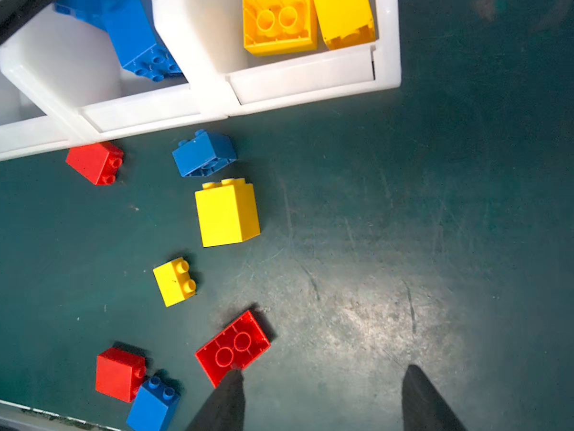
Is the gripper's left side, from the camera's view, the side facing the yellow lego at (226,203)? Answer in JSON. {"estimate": "yes"}
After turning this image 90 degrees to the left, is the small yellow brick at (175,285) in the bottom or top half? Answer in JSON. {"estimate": "bottom"}
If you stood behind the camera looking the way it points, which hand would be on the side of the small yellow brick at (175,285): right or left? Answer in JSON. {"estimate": "left"}
